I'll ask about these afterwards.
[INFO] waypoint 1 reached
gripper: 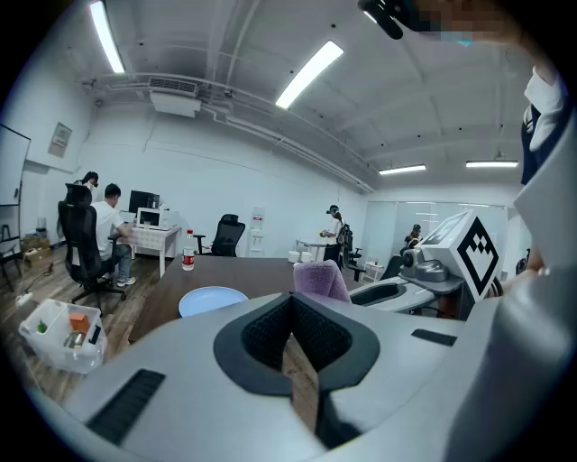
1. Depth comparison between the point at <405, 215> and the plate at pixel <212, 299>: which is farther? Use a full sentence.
Between the point at <405, 215> and the plate at pixel <212, 299>, the object deeper in the scene is the point at <405, 215>.
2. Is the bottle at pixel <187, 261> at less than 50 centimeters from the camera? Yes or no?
No.
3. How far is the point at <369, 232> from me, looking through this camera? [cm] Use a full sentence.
Relative to the camera, the point at <369, 232> sits at a depth of 512 centimeters.
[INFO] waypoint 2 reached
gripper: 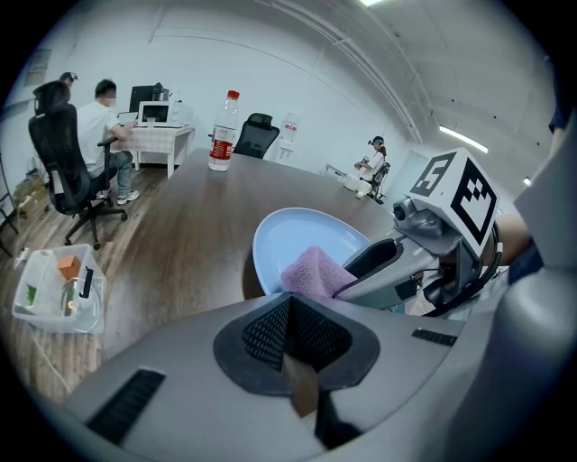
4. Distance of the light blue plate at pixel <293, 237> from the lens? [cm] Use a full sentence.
The distance between the lens and the light blue plate at pixel <293, 237> is 23 centimeters.
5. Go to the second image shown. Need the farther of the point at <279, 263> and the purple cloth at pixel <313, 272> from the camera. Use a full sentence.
Comparing the point at <279, 263> with the purple cloth at pixel <313, 272>, the object at greater depth is the point at <279, 263>.
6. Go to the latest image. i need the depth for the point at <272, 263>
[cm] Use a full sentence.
Relative to the camera, the point at <272, 263> sits at a depth of 17 centimeters.
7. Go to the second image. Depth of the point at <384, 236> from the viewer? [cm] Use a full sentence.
The camera is separated from the point at <384, 236> by 16 centimeters.
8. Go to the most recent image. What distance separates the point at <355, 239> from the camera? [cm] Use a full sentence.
Seen from the camera, the point at <355, 239> lies at a depth of 28 centimeters.
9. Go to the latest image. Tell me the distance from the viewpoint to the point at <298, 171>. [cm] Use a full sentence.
Along the camera's viewing axis, the point at <298, 171> is 71 centimeters out.
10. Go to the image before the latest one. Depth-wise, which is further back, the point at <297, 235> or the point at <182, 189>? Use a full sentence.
Between the point at <297, 235> and the point at <182, 189>, the greater distance from the camera belongs to the point at <297, 235>.
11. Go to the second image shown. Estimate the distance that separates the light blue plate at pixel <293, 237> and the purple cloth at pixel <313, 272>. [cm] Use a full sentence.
The real-world distance between the light blue plate at pixel <293, 237> and the purple cloth at pixel <313, 272> is approximately 11 centimeters.
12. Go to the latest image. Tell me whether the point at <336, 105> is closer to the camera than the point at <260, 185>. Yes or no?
No.
